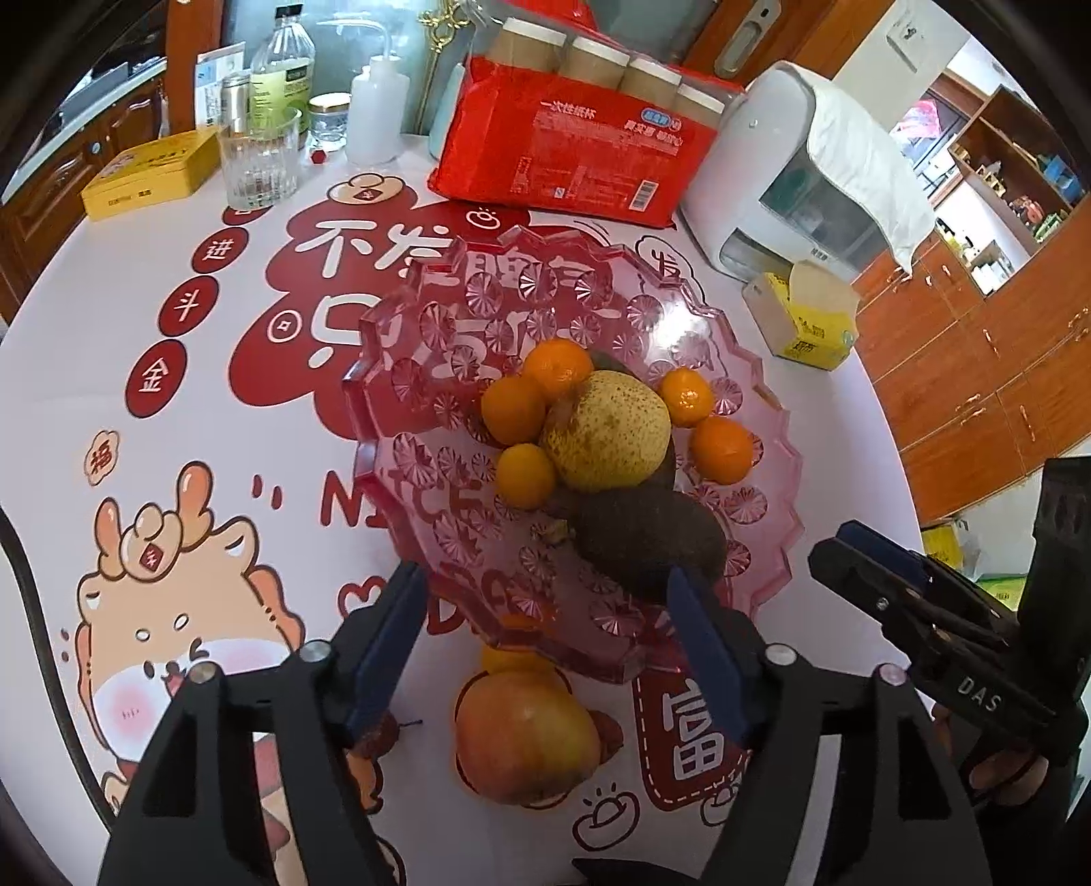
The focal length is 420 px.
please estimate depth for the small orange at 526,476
8.6 inches
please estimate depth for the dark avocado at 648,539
7.2 inches
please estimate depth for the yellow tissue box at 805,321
15.1 inches
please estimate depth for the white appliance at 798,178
12.0 inches
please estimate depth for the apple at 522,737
5.5 inches
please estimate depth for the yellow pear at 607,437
7.9 inches
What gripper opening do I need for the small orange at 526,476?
1.3 inches
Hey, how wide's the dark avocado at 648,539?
2.0 inches
